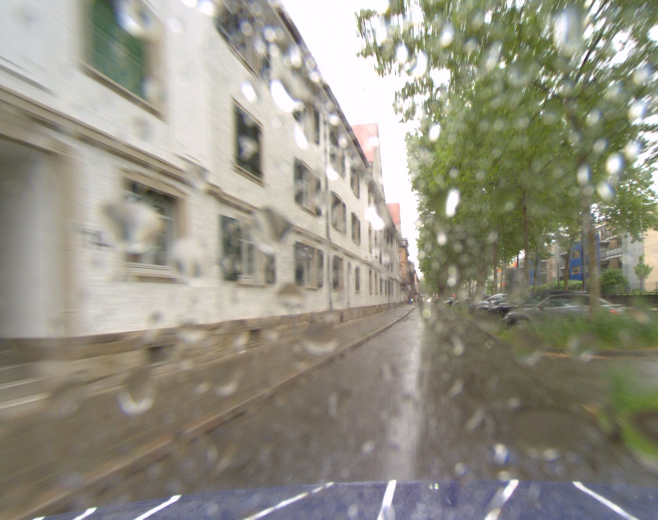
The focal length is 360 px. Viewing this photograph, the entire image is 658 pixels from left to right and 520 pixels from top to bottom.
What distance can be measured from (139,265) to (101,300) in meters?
1.07

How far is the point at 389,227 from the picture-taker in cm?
4187

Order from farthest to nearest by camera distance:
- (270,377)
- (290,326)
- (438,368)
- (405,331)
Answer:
(405,331) > (290,326) > (438,368) > (270,377)

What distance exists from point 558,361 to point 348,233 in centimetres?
1362

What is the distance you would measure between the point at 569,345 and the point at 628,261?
46.6 meters

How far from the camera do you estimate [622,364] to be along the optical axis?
6.84 metres

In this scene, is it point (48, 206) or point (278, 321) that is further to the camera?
point (278, 321)

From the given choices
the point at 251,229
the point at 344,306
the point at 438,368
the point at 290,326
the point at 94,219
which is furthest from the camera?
the point at 344,306

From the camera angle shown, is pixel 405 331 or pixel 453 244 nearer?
pixel 405 331

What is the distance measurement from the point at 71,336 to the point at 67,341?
3.6 inches

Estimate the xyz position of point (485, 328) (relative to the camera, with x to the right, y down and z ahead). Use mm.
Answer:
(6878, 2980, 14638)

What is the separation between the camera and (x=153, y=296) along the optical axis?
7.01m

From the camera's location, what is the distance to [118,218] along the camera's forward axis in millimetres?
6530

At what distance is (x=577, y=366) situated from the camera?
7407 mm

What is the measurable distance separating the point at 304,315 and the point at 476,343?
619cm

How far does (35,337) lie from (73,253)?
1240 mm

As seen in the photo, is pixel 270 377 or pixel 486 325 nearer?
pixel 270 377

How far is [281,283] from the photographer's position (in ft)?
38.6

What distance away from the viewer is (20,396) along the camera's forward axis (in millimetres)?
5334

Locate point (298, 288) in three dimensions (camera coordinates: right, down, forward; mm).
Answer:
(-944, 1005, 12907)

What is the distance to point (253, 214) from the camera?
10415 millimetres

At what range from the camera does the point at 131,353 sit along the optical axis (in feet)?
20.9

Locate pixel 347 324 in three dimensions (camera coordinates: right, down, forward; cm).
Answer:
(110, 335, 1854)
